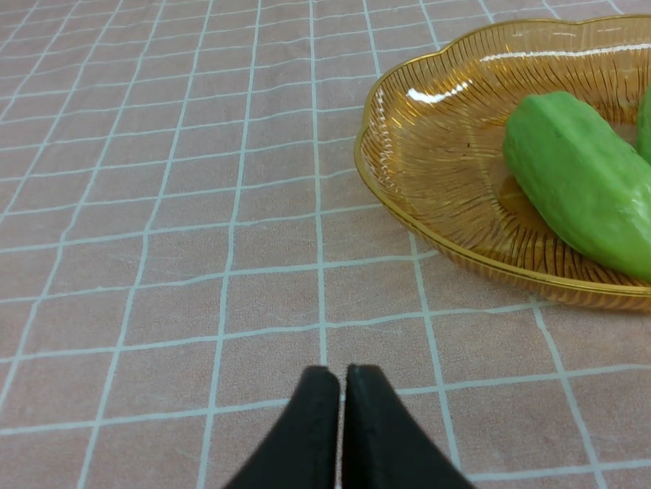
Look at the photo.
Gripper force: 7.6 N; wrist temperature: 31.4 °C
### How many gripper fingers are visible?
Two

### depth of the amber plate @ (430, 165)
37.0cm

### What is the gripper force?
7.6 N

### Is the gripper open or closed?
Nearly closed

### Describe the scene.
A shiny gold or amber dish with a fluted rim sits at the upper right, holding green, vegetable-like objects. It rests on a pinkish-brown surface with a pale blue-green grid pattern. Dark gripper fingers show at the bottom edge.

